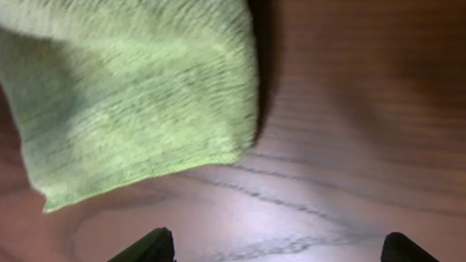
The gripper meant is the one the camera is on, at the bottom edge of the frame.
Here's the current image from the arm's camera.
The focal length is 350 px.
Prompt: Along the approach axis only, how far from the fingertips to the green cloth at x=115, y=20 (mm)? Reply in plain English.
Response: About 75 mm along the axis.

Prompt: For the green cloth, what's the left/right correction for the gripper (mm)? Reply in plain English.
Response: From here, 67 mm to the left.

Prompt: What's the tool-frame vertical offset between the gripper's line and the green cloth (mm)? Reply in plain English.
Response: Jog 54 mm up.

